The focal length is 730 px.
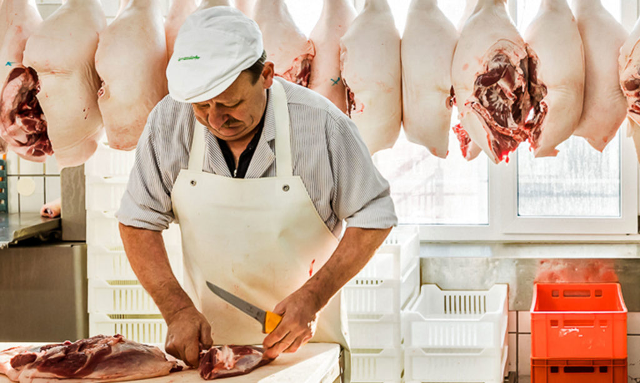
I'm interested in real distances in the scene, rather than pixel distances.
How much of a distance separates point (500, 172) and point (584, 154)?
480 millimetres

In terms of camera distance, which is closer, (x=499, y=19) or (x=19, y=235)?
(x=499, y=19)

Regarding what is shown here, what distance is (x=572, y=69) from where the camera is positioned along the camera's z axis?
6.69 feet

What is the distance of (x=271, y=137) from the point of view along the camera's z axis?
1776mm

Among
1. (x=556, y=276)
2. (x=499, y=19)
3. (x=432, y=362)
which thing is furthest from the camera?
(x=556, y=276)

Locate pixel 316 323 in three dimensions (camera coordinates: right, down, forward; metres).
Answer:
(-0.01, 0.31, 1.71)

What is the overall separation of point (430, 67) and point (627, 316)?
205 cm

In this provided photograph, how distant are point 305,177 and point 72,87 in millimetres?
839

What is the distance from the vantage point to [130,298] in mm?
3354

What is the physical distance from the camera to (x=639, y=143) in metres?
2.20

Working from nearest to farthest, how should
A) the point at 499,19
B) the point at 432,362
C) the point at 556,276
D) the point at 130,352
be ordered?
1. the point at 130,352
2. the point at 499,19
3. the point at 432,362
4. the point at 556,276

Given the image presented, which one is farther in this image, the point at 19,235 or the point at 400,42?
the point at 19,235

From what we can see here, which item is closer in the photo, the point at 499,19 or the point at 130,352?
the point at 130,352

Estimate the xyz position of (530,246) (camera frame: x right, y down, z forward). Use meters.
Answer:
(1.14, 0.30, 3.96)

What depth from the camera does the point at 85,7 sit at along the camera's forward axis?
2.19m

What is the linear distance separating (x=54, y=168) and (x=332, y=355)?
2.67 meters

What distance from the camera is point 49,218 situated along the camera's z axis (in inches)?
144

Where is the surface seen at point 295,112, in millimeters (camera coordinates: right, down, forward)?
(-60, -197, 1817)

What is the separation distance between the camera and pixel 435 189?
407 cm

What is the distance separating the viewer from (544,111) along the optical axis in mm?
2082

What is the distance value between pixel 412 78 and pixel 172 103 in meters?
0.72

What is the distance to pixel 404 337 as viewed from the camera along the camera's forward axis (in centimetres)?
311

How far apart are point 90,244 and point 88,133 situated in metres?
1.26
